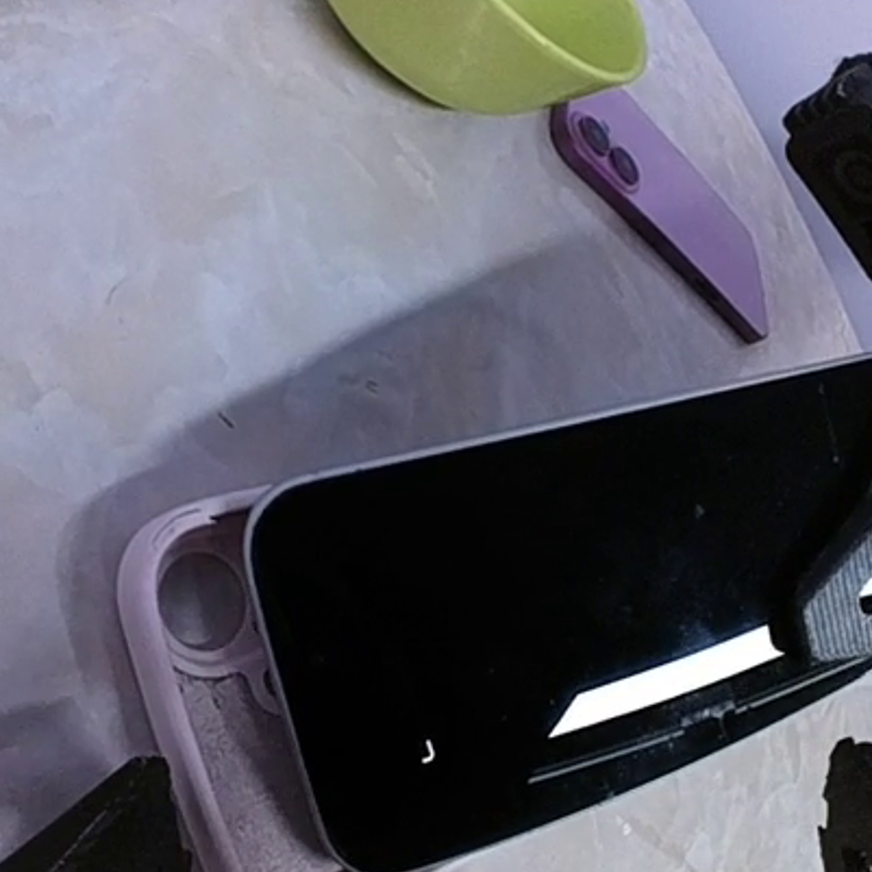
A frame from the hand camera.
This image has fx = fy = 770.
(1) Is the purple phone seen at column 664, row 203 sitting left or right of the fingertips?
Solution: Right, that's it.
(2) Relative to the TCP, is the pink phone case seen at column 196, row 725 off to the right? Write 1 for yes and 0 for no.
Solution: 0
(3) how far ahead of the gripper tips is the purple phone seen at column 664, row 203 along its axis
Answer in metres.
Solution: I'd say 0.241 m.
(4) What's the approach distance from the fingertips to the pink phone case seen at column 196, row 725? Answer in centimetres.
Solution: 1.6 cm or so.
